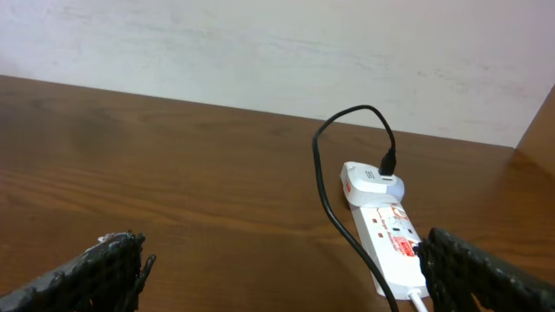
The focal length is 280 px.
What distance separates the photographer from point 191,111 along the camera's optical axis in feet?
1.840

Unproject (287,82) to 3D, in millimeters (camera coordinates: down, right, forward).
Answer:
(-151, 20, 580)

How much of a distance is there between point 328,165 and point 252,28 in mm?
292

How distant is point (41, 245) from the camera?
0.876 feet

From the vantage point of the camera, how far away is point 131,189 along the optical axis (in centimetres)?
34.9

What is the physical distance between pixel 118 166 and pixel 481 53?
2.194ft

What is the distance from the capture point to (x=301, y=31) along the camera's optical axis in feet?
1.742

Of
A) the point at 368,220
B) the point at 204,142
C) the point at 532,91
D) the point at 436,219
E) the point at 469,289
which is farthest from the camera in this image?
the point at 532,91

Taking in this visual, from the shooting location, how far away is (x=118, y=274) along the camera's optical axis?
0.083 meters

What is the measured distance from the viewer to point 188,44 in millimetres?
544

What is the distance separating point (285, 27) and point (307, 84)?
12.0 cm

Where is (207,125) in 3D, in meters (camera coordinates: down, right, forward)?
(-0.057, -0.129, 0.524)

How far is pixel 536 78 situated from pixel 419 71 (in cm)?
23.6

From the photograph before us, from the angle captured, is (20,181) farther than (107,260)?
Yes

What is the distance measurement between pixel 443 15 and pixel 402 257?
0.459 m

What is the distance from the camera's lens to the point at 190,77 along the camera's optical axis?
1.889 ft

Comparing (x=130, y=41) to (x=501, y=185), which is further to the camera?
(x=130, y=41)

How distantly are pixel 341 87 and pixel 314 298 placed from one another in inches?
17.14

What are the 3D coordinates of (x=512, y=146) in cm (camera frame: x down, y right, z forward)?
(-2.1, 54.3, 65.0)

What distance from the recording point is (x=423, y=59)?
1.815ft

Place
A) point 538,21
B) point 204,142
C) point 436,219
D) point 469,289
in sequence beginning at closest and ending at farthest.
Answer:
point 469,289 < point 436,219 < point 204,142 < point 538,21

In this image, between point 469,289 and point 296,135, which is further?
point 296,135

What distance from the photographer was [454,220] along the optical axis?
396mm
